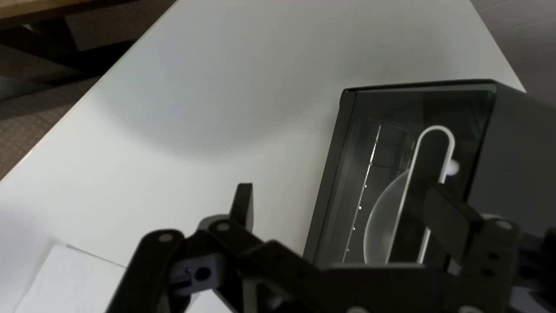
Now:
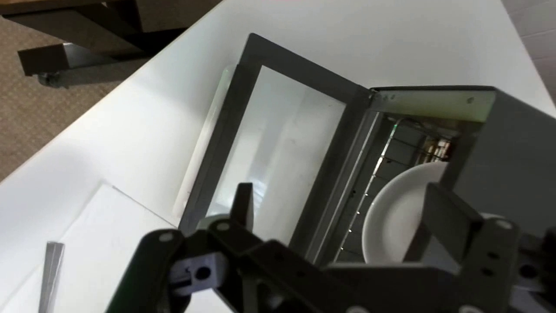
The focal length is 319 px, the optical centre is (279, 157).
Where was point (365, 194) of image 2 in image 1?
[359, 207]
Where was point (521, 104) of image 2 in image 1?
[522, 96]
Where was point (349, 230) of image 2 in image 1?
[347, 247]
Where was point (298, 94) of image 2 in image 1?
[268, 107]
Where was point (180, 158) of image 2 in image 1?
[144, 198]
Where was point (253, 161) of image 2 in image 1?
[230, 188]
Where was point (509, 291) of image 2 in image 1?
on the gripper
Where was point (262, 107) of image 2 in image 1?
[231, 126]
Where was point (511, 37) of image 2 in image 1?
[474, 18]
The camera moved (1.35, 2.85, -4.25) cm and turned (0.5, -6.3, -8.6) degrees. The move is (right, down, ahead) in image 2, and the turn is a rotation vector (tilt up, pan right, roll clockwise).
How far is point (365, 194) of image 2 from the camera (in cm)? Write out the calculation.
Match in image 1: (359, 207)
Lens distortion: small
Corrected for the turn = (359, 207) rotated by (-0.5, 6.3, 8.6) degrees = (388, 226)
Disparity in y = 226 − 194 = 32 px
Pixels from centre = 226 − 157 = 69 px
Depth = (focal length × move down − pixels from centre × move ahead) ÷ disparity = (319 × 2.85 − 69 × (-4.25)) ÷ 32 = (909.15 − (-293.25)) ÷ 32 = 1202.4 ÷ 32 = 37.6 cm
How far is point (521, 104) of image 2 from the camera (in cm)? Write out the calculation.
Match in image 1: (522, 96)
Lens distortion: small
Corrected for the turn = (522, 96) rotated by (-0.5, 6.3, 8.6) degrees = (589, 136)
Disparity in x = 589 − 521 = 68 px
Pixels from centre = 589 − 279 = 310 px
Depth = (focal length × move right − pixels from centre × move ahead) ÷ disparity = (319 × 1.35 − 310 × (-4.25)) ÷ 68 = (430.65 − (-1317.5)) ÷ 68 = 1748.15 ÷ 68 = 25.7 cm
